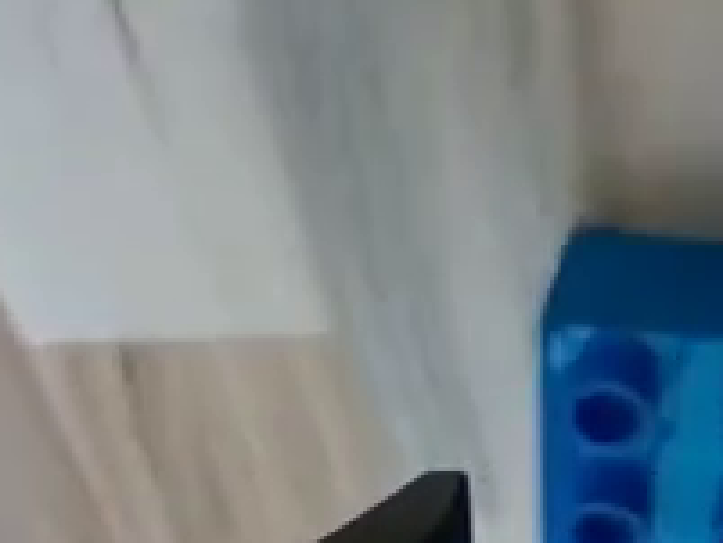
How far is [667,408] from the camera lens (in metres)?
0.115

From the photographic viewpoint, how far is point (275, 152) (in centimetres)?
13.6

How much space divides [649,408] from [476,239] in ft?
0.104

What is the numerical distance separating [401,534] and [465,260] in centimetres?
5.2

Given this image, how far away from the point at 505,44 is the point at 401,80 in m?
0.012

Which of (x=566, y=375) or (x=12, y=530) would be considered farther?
(x=12, y=530)

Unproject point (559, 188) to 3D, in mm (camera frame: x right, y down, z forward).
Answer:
(22, -9, 128)

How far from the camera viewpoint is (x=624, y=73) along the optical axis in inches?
4.66

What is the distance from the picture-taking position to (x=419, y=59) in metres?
0.125

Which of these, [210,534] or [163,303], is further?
[210,534]

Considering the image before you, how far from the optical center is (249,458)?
0.165 m

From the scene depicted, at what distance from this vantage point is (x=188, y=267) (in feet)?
0.490

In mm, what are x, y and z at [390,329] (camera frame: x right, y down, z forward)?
(4, 7, 146)

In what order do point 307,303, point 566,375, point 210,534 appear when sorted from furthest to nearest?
point 210,534 → point 307,303 → point 566,375

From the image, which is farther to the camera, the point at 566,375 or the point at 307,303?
the point at 307,303

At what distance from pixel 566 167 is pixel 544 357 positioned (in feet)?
0.074

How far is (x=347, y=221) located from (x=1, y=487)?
2.99 inches

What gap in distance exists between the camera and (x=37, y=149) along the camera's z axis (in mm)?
146

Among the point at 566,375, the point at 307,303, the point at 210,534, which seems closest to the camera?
the point at 566,375

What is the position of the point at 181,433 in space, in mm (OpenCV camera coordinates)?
(-23, 22, 166)

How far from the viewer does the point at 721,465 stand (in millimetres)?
116

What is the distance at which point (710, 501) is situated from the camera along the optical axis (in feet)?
0.390

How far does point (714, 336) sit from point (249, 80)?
0.188ft
